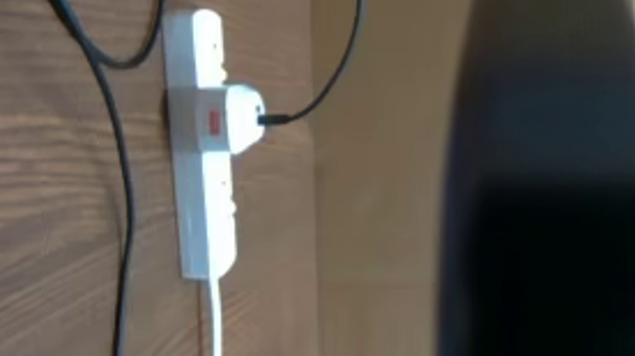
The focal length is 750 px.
How far from the camera would you say point (399, 269) is?
a. 40.0 in
b. 159.7 in
c. 100.7 in
d. 63.5 in
a.

How far from the camera would you say point (387, 274) is?
a. 101.5 in
b. 161.3 in
c. 63.9 in
d. 40.2 in
d.

How far from the camera would you say point (95, 136) is?
a. 7.9 in
b. 30.1 in
c. 12.4 in
d. 19.3 in
d.

How far from the camera would you say point (79, 150) is?
a. 9.4 in
b. 18.7 in
b.

How far from the camera would you say point (159, 217) is?
a. 22.6 in
b. 34.4 in
a.

